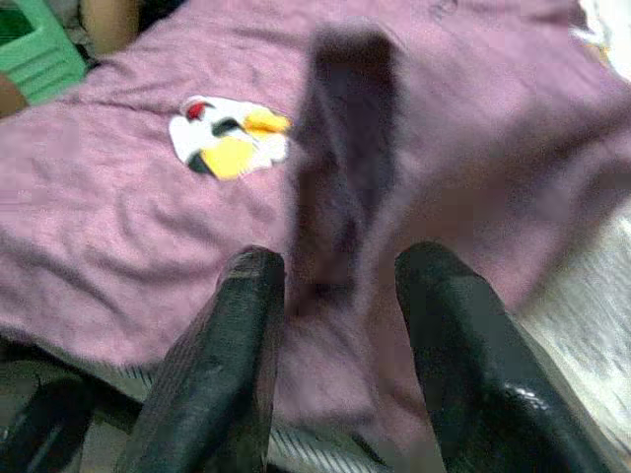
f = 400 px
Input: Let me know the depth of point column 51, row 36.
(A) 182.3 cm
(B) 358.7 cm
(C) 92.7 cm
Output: C
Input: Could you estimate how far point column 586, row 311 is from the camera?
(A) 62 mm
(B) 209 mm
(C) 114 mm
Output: B
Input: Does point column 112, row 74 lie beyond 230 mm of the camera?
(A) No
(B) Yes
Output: B
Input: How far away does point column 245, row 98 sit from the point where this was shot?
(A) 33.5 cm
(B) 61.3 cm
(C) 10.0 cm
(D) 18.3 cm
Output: A
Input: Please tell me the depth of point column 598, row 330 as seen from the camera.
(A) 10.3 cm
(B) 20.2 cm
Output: B
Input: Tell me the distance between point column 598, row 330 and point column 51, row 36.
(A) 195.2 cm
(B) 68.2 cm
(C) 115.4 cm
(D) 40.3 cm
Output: C
